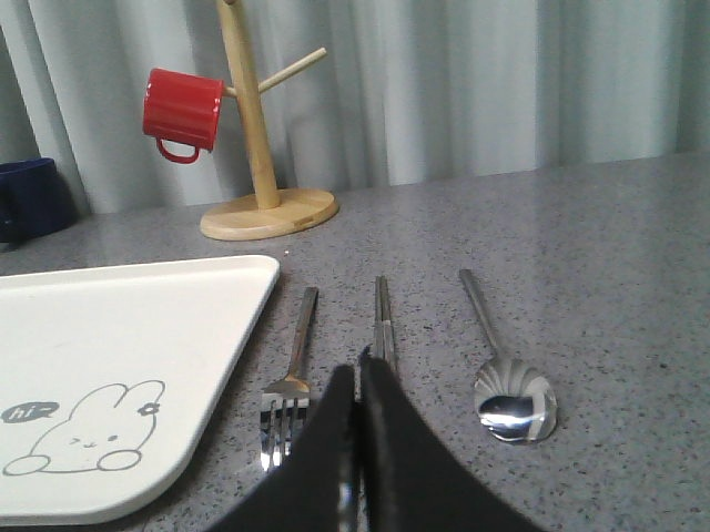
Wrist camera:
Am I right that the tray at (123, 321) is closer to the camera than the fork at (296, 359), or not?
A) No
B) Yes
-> A)
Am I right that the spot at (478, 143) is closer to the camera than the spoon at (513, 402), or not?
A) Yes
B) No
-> B)
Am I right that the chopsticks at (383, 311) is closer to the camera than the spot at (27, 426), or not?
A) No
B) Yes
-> A)
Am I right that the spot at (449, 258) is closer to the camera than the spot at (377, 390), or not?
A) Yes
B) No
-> B)
